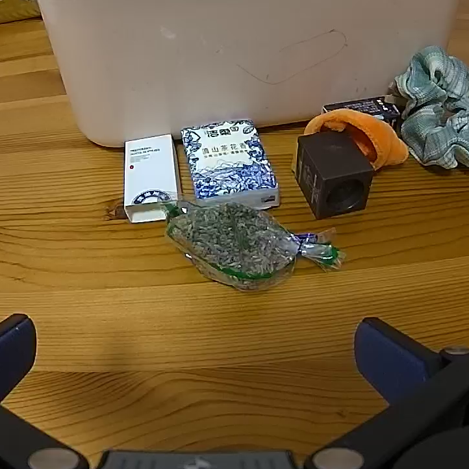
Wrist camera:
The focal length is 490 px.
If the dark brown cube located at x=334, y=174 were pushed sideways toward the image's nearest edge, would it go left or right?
right
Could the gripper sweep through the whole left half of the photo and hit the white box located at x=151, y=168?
yes
